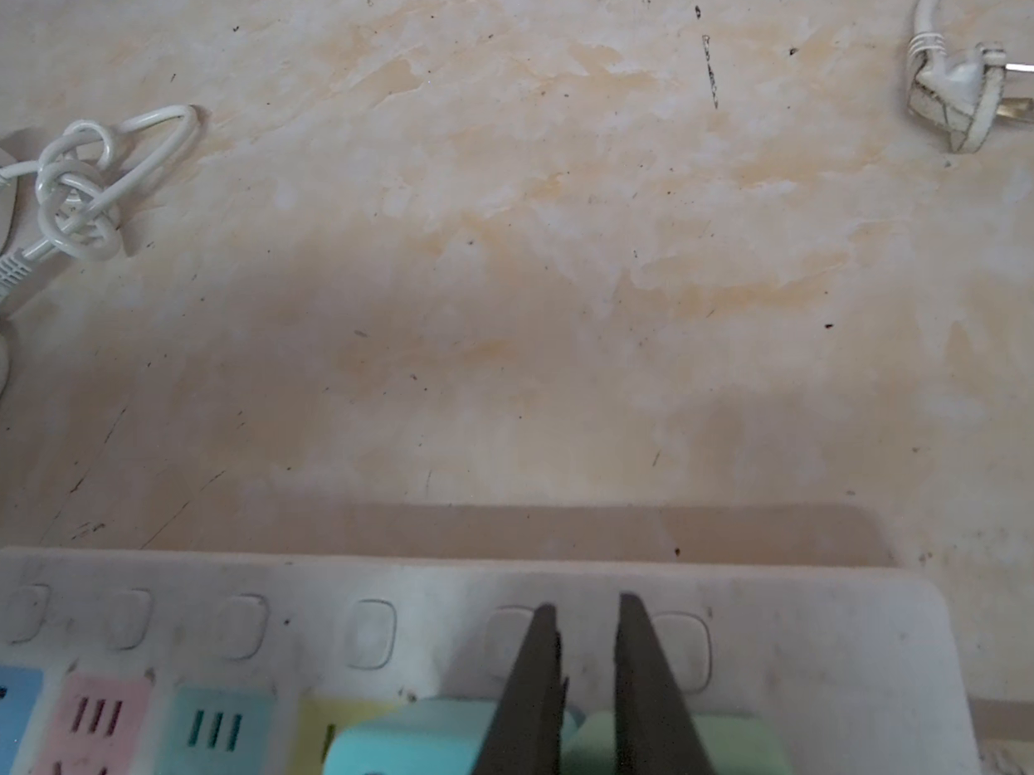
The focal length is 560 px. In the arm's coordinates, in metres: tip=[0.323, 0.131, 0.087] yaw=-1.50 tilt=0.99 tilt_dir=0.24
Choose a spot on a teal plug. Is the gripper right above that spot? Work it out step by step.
Teal plug: at (402, 767)
Where the gripper would land: (643, 650)
Offset right in the image ≈ -0.034 m
Offset up in the image ≈ -0.019 m
Image right, in the arm's axes = (cos(yaw), sin(yaw)) = (cos(-1.50), sin(-1.50)) = (0.071, -0.997)
Image up, in the arm's axes = (-sin(yaw), cos(yaw)) = (0.997, 0.071)
Move = offset right × image right + offset up × image up = -0.034 × (0.071, -0.997) + (-0.019) × (0.997, 0.071) = (-0.021, 0.033) m
Goal = tip + move = (0.323, 0.131) + (-0.021, 0.033) = (0.302, 0.164) m
Length of the move = √((-0.021)² + 0.033²) = 0.039 m
Lined up (within 0.02 m)? 0.039 ≥ 0.02, so no
